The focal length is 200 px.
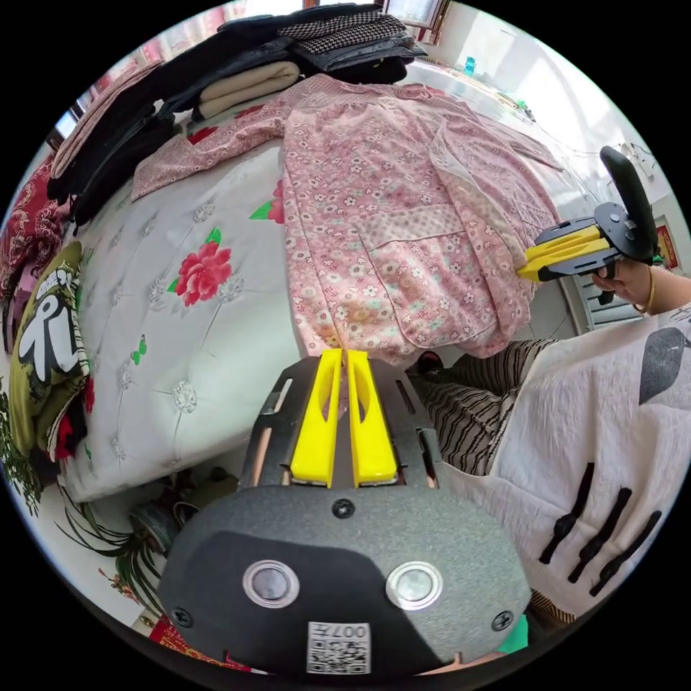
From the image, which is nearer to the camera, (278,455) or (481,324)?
(278,455)

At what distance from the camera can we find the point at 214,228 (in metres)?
0.22

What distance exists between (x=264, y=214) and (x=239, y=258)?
73mm

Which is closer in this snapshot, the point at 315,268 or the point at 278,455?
the point at 278,455

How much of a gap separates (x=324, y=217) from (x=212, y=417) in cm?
27.7

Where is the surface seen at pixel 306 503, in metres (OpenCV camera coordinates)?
(-0.011, 0.042, 0.047)

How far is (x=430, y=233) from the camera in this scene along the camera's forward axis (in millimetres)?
209

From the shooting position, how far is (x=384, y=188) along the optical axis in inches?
8.66

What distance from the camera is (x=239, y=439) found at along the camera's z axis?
0.23m

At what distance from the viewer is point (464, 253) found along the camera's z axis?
0.697 feet

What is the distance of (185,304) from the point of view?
0.686 feet

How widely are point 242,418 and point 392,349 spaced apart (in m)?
0.19

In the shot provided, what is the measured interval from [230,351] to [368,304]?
158 mm

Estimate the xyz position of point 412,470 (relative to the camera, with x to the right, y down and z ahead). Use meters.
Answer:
(0.023, 0.041, 0.061)

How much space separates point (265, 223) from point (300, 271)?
0.10 meters

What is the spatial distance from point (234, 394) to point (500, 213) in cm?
42.5

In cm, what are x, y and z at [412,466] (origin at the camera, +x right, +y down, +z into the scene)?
(2.3, 4.0, 6.2)

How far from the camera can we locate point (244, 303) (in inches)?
8.20

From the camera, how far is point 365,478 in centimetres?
6.0

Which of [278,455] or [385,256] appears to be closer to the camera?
[278,455]

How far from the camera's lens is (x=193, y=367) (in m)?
0.20
